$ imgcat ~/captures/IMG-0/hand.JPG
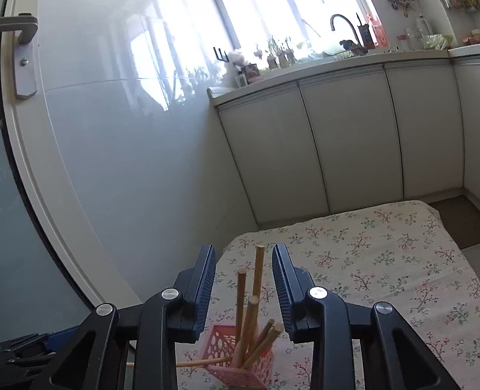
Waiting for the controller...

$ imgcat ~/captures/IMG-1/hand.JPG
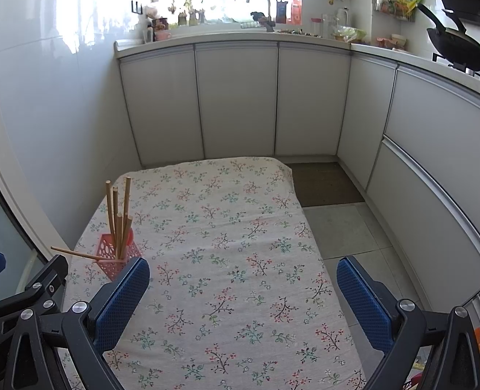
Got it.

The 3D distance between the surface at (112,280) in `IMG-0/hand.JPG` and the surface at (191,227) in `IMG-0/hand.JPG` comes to 42.6 cm.
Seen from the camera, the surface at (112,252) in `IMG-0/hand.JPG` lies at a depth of 43.9 cm.
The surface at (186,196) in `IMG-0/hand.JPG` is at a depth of 73.1 cm.
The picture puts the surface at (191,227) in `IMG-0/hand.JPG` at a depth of 72.5 cm.
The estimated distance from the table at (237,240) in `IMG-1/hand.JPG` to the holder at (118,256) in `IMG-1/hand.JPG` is 27.5 cm.
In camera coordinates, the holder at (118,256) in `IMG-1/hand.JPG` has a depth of 35.4 cm.
